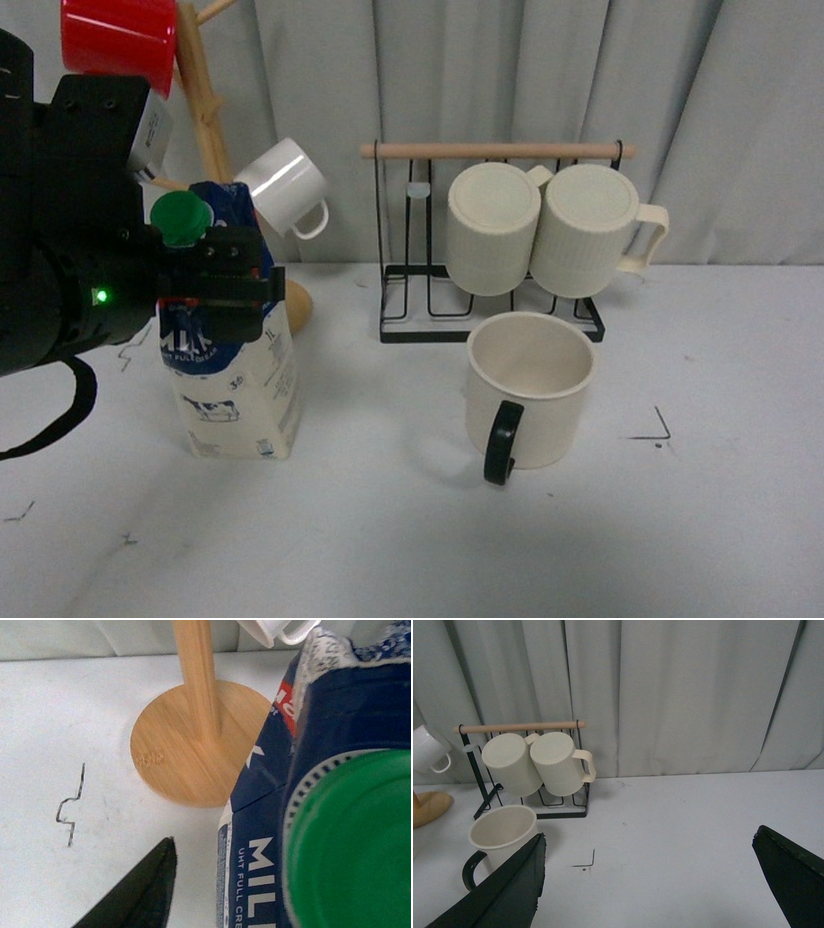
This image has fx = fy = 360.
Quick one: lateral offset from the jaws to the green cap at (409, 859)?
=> 1.3 centimeters to the right.
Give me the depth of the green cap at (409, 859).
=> 4.8 centimeters.
